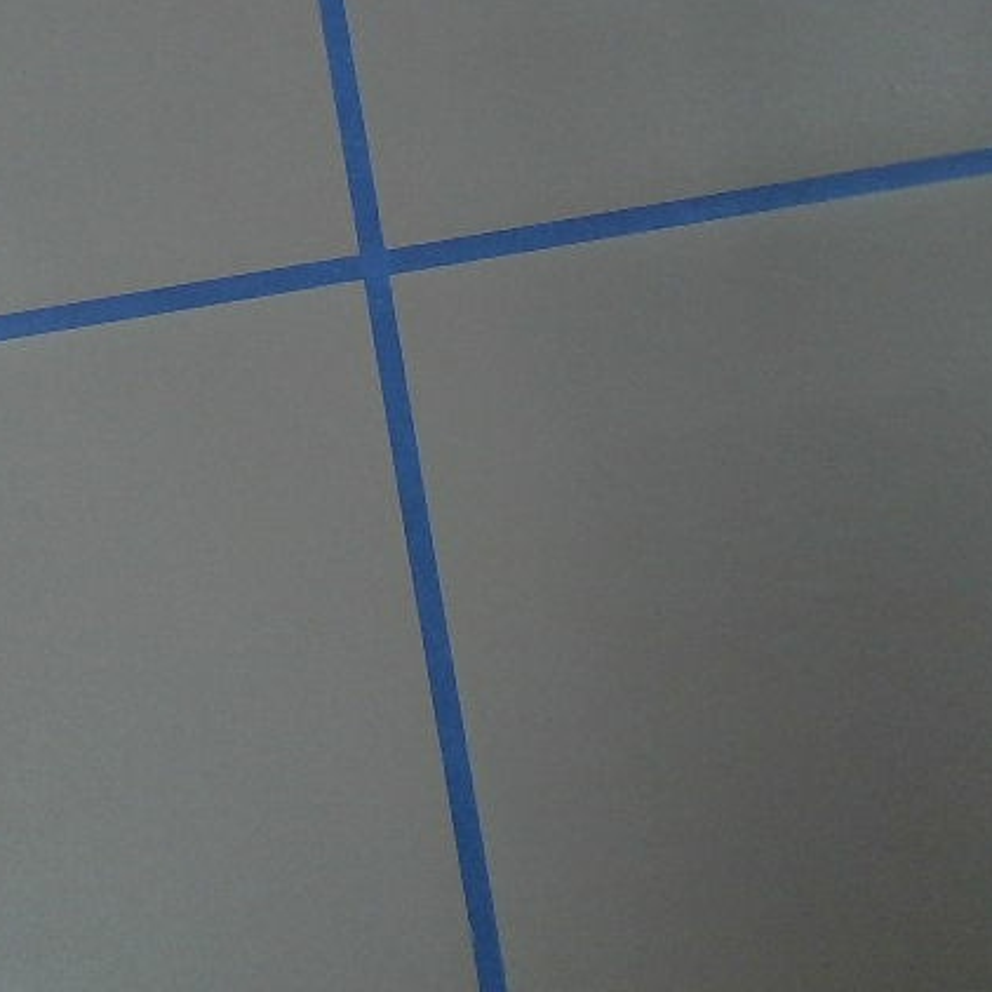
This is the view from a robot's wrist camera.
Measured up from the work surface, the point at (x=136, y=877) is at 0.0 centimetres.
